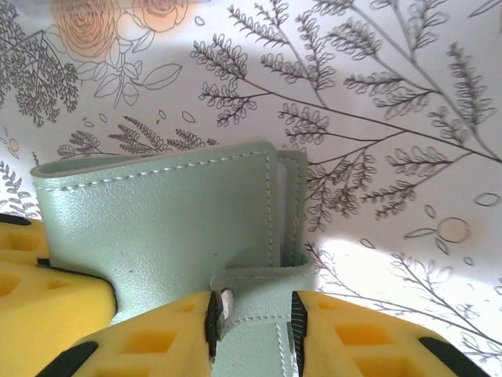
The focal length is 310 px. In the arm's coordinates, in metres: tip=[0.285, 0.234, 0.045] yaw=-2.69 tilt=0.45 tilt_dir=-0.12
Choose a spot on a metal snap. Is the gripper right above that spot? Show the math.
Metal snap: at (226, 301)
Going straight down, the gripper lands at: (257, 304)
Gap right in the image ≈ -0.009 m
Gap up in the image ≈ 0.003 m
Image right, in the arm's axes = (cos(yaw), sin(yaw)) = (cos(-2.69), sin(-2.69)) = (-0.900, -0.436)
Image up, in the arm's axes = (-sin(yaw), cos(yaw)) = (0.436, -0.900)
Move = gap right * image right + gap up * image up = -0.009 * (-0.900, -0.436) + 0.003 * (0.436, -0.900) = (0.009, 0.001) m
Goal = tip + move = (0.285, 0.234) + (0.009, 0.001) = (0.294, 0.235) m
Distance to move = sqrt(0.009^2 + 0.001^2) = 0.009 m
Lined up (within 0.02 m)? 0.009 < 0.02, so yes
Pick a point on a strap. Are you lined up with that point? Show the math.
Strap: at (263, 283)
Going straight down, the gripper lands at: (257, 304)
Gap right in the image ≈ 0.001 m
Gap up in the image ≈ 0.006 m
Image right, in the arm's axes = (cos(yaw), sin(yaw)) = (cos(-2.69), sin(-2.69)) = (-0.900, -0.436)
Image up, in the arm's axes = (-sin(yaw), cos(yaw)) = (0.436, -0.900)
Move = gap right * image right + gap up * image up = 0.001 * (-0.900, -0.436) + 0.006 * (0.436, -0.900) = (0.002, -0.006) m
Goal = tip + move = (0.285, 0.234) + (0.002, -0.006) = (0.287, 0.228) m
Distance to move = sqrt(0.002^2 + (-0.006)^2) = 0.006 m
Lined up (within 0.02 m)? 0.006 < 0.02, so yes
